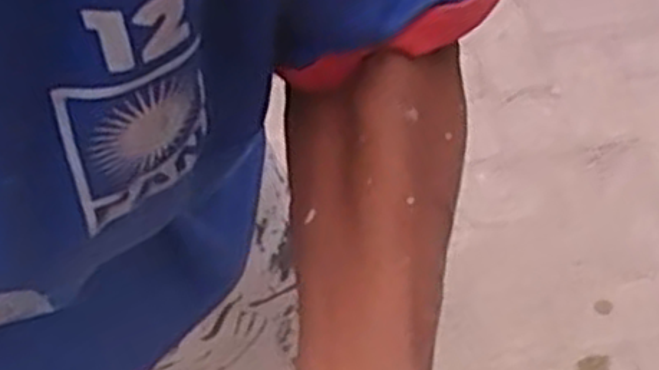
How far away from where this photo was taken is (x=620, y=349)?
1250mm

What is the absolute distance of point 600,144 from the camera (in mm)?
1377

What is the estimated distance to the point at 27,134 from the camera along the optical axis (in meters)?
0.32

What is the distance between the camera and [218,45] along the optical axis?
13.33 inches

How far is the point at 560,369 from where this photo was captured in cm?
125.0

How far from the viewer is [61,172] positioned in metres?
0.34

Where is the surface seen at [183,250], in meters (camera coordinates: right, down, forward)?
(-0.081, 0.038, 0.564)

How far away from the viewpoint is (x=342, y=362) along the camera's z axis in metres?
0.37

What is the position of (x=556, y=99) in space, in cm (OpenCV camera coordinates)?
(33.7, -12.8, 140.8)

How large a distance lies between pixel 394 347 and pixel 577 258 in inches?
39.59

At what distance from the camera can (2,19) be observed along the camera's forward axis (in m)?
0.28

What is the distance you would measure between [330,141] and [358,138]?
1.8 centimetres

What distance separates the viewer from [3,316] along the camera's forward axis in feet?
1.28

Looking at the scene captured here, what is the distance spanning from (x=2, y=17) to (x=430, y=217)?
0.18 meters

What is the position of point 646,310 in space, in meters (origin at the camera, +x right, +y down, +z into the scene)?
(0.437, 0.171, 1.267)

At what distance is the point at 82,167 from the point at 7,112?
39 millimetres
